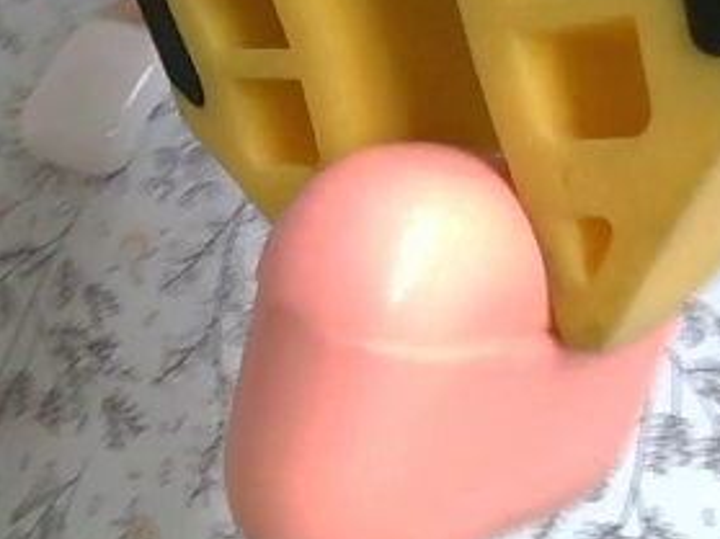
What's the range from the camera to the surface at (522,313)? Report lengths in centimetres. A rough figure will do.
Roughly 9 cm from the viewpoint.
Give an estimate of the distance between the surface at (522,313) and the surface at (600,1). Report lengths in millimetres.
Straight line: 28 mm.
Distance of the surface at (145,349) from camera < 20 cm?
No.
